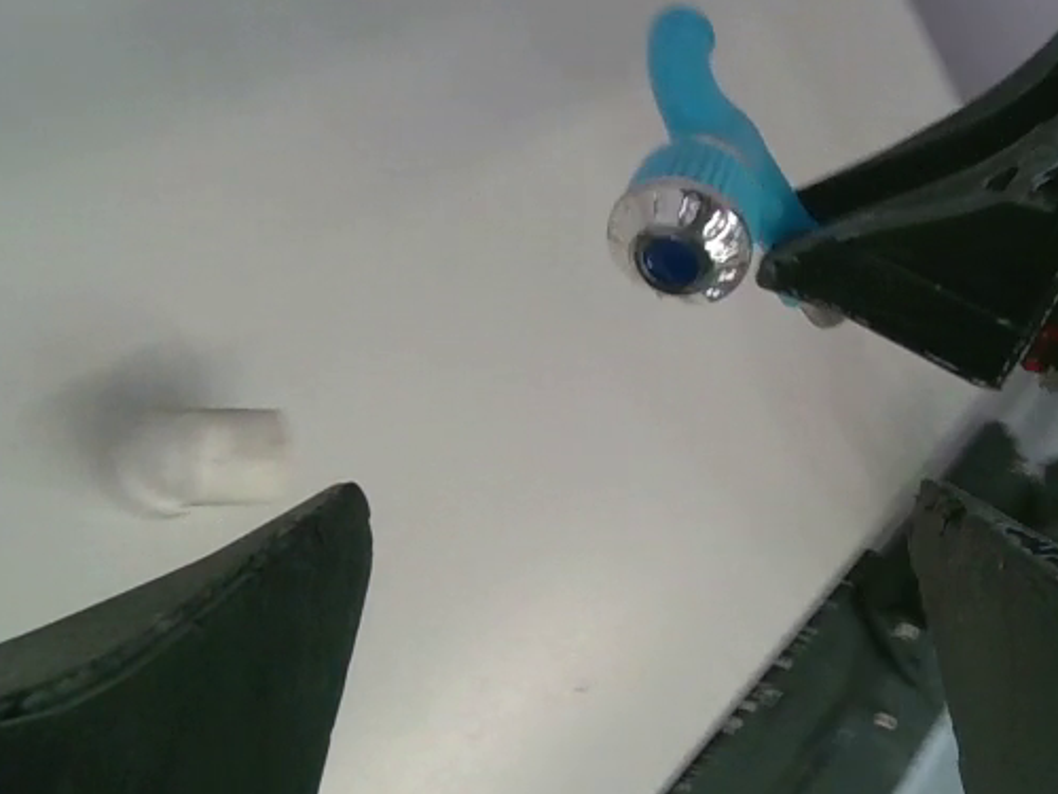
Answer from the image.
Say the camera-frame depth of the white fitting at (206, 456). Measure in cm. roughly 29.9 centimetres
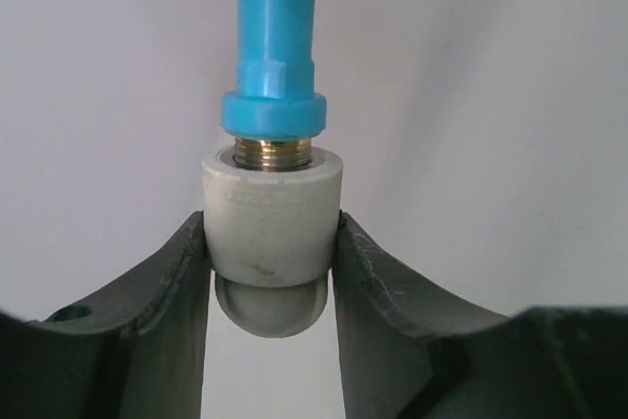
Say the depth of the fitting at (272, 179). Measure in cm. roughly 11.8 centimetres
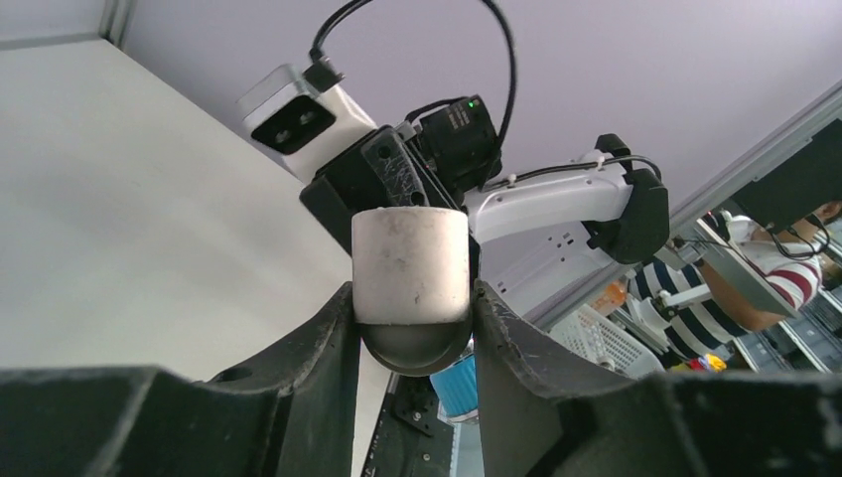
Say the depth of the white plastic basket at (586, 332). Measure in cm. roughly 87.8 centimetres
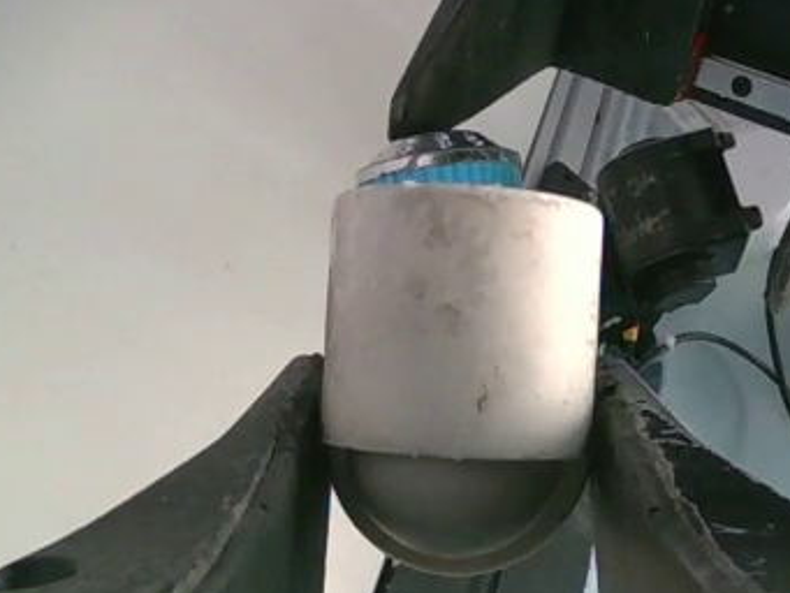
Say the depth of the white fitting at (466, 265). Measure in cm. roughly 11.3 centimetres
